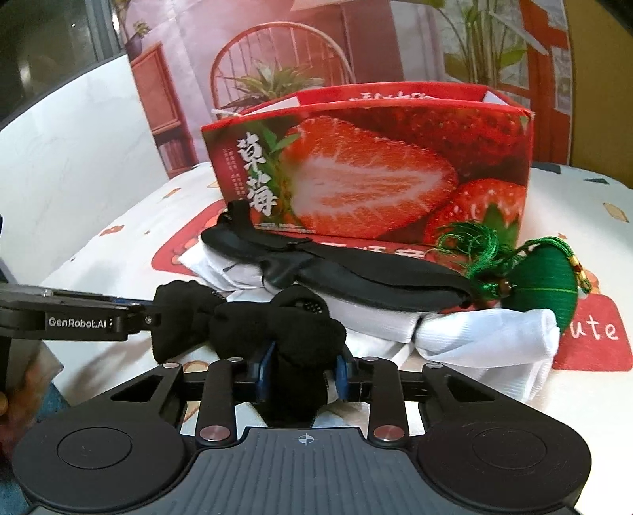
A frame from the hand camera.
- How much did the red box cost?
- I can't tell what it cost from the photo.
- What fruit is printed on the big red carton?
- Strawberries.
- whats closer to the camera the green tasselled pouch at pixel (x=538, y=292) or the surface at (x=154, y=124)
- the green tasselled pouch at pixel (x=538, y=292)
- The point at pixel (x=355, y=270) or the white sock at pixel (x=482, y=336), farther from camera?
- the point at pixel (x=355, y=270)
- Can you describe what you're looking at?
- I see a gripper in front of a pile of black and white cloth items, with a green tasselled object and a red strawberry box on a patterned tabletop.
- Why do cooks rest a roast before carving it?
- Resting lets the juices settle, so less runs out when the meat is cut.
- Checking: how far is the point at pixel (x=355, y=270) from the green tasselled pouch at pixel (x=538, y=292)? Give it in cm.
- 11.9 cm
